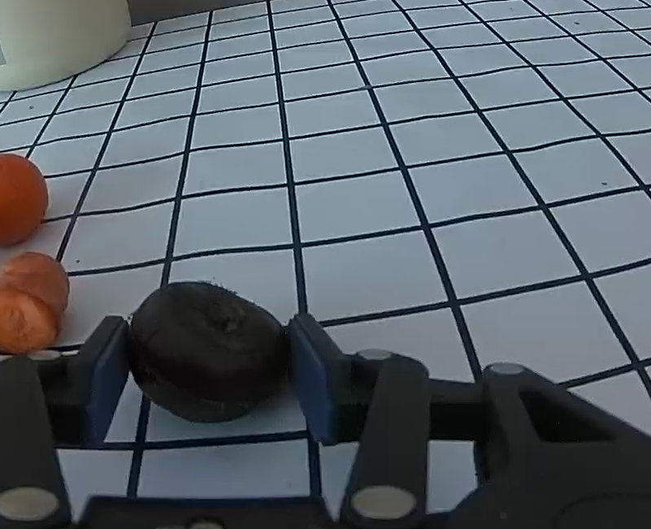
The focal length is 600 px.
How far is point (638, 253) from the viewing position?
19.5cm

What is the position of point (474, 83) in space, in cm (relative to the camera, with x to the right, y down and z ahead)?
(8.1, -9.3, 30.6)

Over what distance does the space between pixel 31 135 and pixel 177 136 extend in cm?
10.1

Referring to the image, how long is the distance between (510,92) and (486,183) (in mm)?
85

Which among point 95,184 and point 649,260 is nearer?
point 649,260

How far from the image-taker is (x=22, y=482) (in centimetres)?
5.9

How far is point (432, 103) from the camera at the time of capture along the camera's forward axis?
0.958 feet

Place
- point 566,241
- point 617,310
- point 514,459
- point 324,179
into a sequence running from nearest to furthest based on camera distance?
point 514,459, point 617,310, point 566,241, point 324,179

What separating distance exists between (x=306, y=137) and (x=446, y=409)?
206 millimetres

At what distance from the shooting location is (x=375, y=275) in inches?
8.02

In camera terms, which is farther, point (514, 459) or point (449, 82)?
point (449, 82)

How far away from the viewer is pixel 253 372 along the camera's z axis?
0.129 metres

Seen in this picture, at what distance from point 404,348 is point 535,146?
0.126m

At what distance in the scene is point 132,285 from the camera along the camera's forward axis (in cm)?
21.1

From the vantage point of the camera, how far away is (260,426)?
0.162 metres

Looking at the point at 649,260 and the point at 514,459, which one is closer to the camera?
the point at 514,459

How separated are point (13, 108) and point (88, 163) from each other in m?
0.128

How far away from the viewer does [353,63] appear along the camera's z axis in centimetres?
34.3

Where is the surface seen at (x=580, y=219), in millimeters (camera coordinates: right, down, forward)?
(96, -14, 213)

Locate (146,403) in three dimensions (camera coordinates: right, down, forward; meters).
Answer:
(-0.051, 0.042, 0.169)

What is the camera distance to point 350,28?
387 mm

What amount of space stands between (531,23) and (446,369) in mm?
285

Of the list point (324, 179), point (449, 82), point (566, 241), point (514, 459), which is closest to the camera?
point (514, 459)
